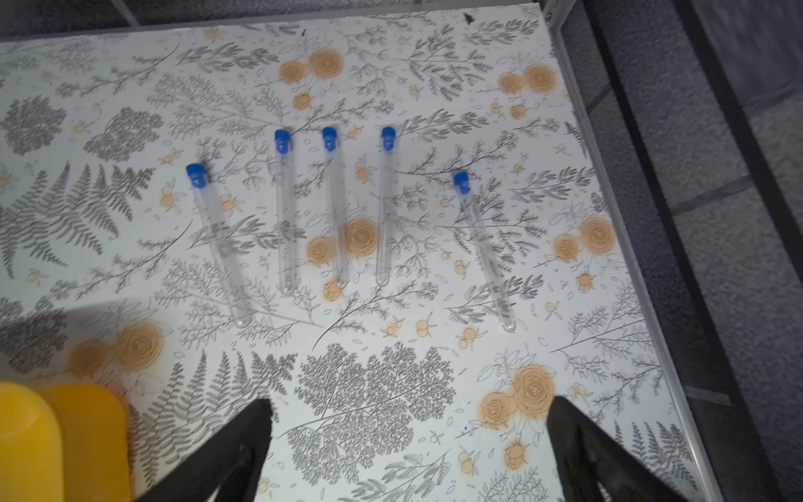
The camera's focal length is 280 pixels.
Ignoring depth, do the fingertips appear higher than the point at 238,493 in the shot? yes
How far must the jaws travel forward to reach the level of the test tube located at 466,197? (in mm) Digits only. 239
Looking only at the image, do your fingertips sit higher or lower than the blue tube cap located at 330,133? lower
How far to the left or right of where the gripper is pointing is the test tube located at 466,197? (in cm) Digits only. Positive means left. -7
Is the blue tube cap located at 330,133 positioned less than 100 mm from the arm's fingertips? no
